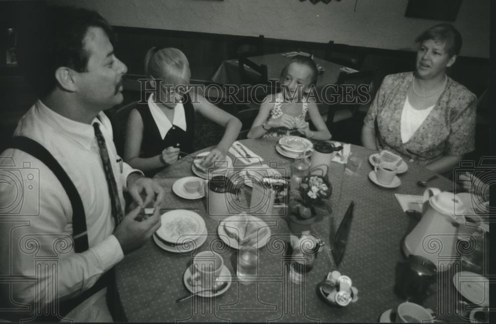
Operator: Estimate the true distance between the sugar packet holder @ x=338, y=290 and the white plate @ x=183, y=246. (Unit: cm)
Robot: 46.2
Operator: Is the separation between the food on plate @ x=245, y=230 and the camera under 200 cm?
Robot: yes
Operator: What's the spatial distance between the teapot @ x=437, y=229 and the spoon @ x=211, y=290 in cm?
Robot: 69.1
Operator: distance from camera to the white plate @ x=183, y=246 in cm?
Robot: 108.3
